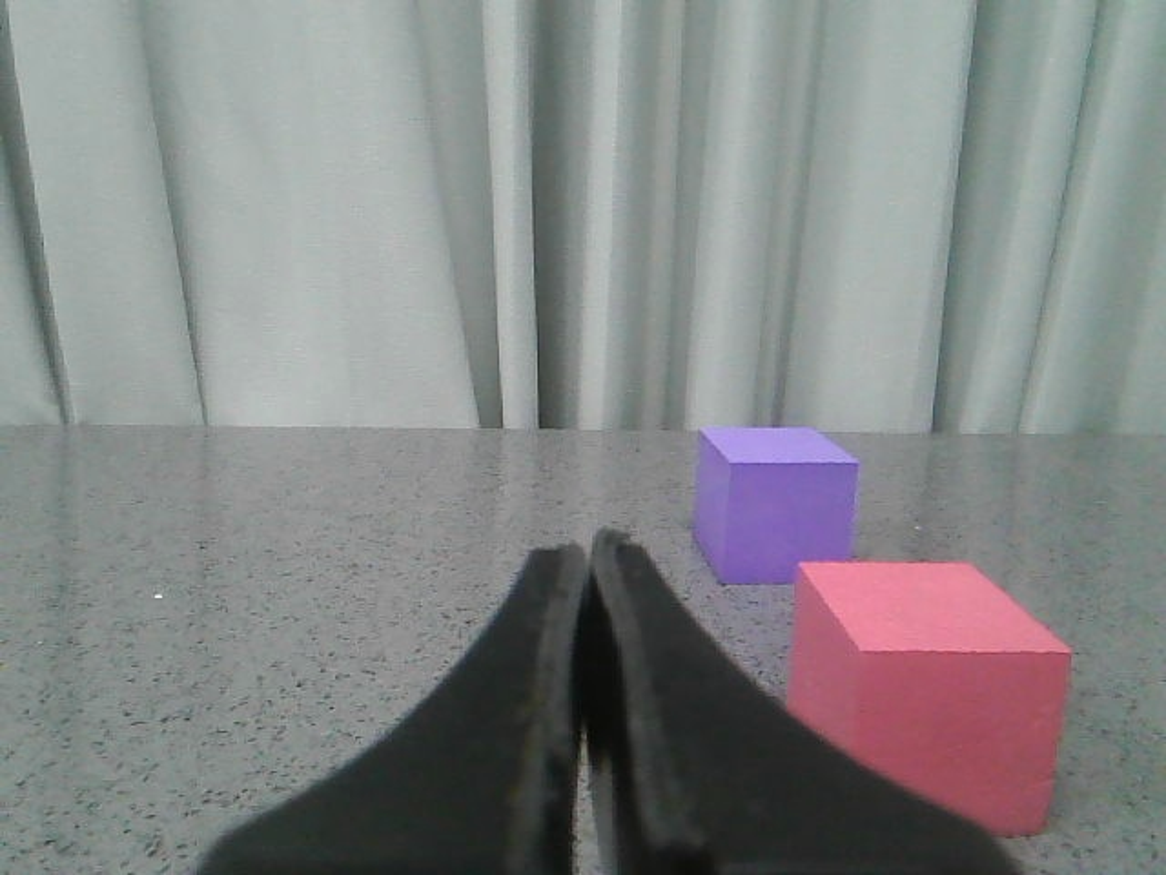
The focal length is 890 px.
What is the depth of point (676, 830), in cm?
5.9
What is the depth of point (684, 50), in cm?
64.4
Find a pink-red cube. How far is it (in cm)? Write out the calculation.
Pixel: (924, 673)
Opposite edges: (792, 671), (1060, 710)
Apparent size = sqrt((1060 - 792)^2 + (710 - 671)^2) = 271 px
Physical size ≈ 7.9 cm
Distance = focal length * physical size / apparent size = 890 * 7.9 / 271 = 25.9 cm
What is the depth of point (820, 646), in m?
0.275
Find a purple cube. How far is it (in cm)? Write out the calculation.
Pixel: (775, 487)
Opposite edges: (697, 503), (855, 508)
Apparent size = sqrt((855 - 697)^2 + (508 - 503)^2) = 158 px
Physical size ≈ 7.8 cm
Distance = focal length * physical size / apparent size = 890 * 7.8 / 158 = 43.9 cm
